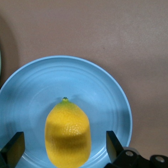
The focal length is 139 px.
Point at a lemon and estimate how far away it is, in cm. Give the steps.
Position in the image: (67, 137)
Endpoints: (44, 132), (90, 132)
Span in pixels = 90 − 44 = 46 px
Physical span ≈ 5.5 cm
Distance = focal length × physical span / span in pixels = 139 × 5.5 / 46 = 16.6 cm
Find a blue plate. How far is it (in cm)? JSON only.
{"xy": [102, 85], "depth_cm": 19.6}
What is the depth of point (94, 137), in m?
0.210
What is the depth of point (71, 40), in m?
0.205
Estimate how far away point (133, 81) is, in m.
0.209
